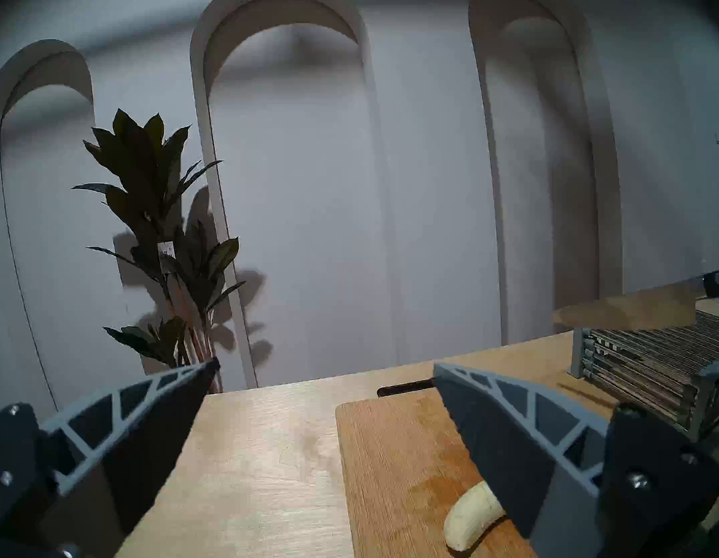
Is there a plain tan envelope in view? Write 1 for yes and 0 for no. 0
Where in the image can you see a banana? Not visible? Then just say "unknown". <472, 519>
